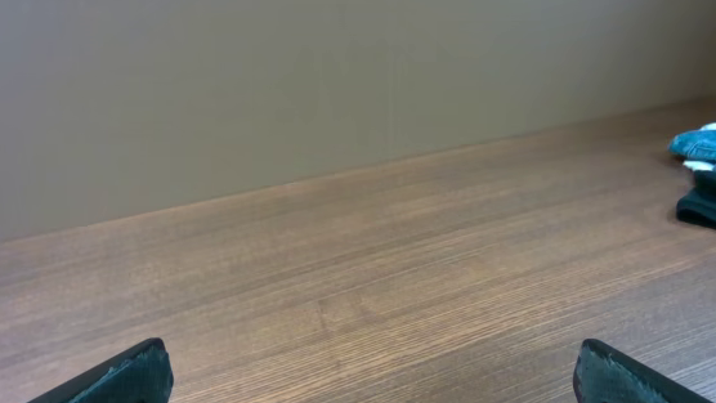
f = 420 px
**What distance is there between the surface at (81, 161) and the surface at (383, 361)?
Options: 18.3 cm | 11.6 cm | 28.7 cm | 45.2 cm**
45.2 cm

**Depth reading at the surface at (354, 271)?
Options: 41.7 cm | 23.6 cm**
41.7 cm

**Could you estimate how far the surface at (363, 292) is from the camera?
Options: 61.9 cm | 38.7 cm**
38.7 cm

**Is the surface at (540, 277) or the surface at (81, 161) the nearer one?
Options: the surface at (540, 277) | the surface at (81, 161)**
the surface at (540, 277)

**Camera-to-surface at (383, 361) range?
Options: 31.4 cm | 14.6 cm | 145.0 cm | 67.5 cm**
31.4 cm

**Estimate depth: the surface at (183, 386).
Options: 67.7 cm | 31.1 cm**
31.1 cm

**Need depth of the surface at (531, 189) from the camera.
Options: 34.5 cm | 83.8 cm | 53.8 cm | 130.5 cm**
53.8 cm

